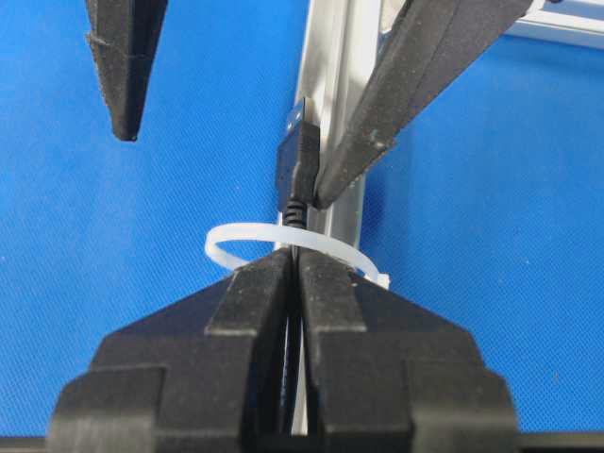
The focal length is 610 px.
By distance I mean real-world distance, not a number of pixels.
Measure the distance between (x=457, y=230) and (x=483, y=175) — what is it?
0.028 m

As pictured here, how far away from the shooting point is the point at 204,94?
0.260 metres

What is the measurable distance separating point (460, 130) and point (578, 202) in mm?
56

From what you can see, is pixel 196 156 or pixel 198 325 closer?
pixel 198 325

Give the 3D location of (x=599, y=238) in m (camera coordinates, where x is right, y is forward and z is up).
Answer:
(0.121, 0.245, -0.001)

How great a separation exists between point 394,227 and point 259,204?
2.13 inches

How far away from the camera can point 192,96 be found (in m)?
0.259

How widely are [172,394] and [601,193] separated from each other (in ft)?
0.752

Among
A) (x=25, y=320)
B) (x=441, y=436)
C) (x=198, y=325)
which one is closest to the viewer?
(x=441, y=436)

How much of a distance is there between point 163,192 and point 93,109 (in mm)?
49

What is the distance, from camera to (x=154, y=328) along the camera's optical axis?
94 millimetres

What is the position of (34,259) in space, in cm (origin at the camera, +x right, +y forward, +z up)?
(-9.8, 22.8, -0.9)

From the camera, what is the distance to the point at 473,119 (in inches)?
10.32

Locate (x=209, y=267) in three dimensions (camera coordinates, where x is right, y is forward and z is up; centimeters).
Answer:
(-3.3, 23.1, -1.2)

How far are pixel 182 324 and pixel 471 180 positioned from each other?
7.22 inches

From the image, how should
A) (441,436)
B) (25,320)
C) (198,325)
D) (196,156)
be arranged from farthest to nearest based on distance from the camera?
1. (196,156)
2. (25,320)
3. (198,325)
4. (441,436)

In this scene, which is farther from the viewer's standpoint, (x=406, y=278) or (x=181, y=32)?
(x=181, y=32)

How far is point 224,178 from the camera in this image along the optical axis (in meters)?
0.245

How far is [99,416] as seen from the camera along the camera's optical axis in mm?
66

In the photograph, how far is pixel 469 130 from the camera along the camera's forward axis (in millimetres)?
260

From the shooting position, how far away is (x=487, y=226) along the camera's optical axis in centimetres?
24.4

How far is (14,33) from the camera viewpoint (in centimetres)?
26.8
